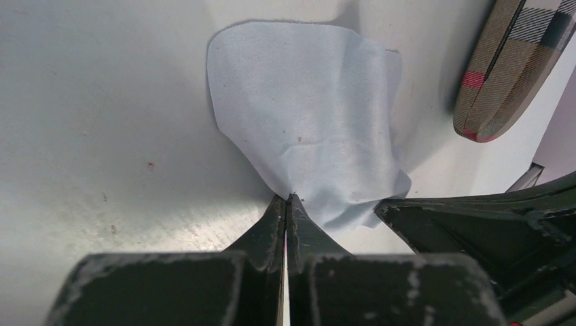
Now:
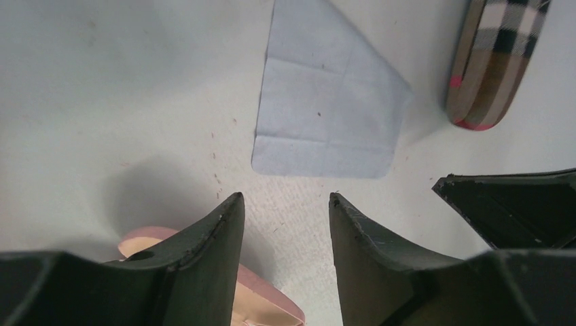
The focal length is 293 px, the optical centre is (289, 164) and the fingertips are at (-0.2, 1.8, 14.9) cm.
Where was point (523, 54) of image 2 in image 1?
[561, 49]
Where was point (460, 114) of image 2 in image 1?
[474, 124]
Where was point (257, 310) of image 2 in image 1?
out of view
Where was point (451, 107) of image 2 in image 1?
[461, 113]
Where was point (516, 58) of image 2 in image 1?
[555, 55]
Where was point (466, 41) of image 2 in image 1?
[501, 23]
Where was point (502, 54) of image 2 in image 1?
[546, 49]
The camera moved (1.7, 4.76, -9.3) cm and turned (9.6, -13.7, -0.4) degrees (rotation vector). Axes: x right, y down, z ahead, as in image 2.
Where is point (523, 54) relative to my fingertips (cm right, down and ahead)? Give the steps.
Same point in image 1: (561, 49)
Lens distortion: small
Without the rotation = (561, 49) rotated by (-9.6, 13.7, 0.4) degrees = (708, 79)
Parallax in x = 708 - 523 = 185 px
Pixels from centre = 708 - 289 = 419 px
Depth = (focal length * move right - pixels from centre * move ahead) / parallax = (293 * 1.7 - 419 * (-9.3)) / 185 = (498.1 - (-3896.7)) / 185 = 4394.8 / 185 = 23.8 cm
Right of the camera: about 19.3 cm
Down from the camera: about -9.0 cm
From the fingertips = (right, down, depth) - fingertips = (19.3, -9.0, 23.8) - (-0.2, 1.8, 14.9) = (19.5, -10.8, 8.9) cm
Between the fingers? no
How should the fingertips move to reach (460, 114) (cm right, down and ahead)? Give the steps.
Same point in image 1: (474, 124)
Lens distortion: small
Without the rotation = (474, 124) rotated by (-9.6, 13.7, 0.4) degrees = (590, 172)
Parallax in x = 590 - 460 = 130 px
Pixels from centre = 590 - 289 = 301 px
Depth = (focal length * move right - pixels from centre * move ahead) / parallax = (293 * 1.7 - 301 * (-9.3)) / 130 = (498.1 - (-2799.3)) / 130 = 3297.4 / 130 = 25.4 cm
Right of the camera: about 15.0 cm
Down from the camera: about -4.4 cm
From the fingertips = (right, down, depth) - fingertips = (15.0, -4.4, 25.4) - (-0.2, 1.8, 14.9) = (15.2, -6.2, 10.5) cm
Between the fingers? no
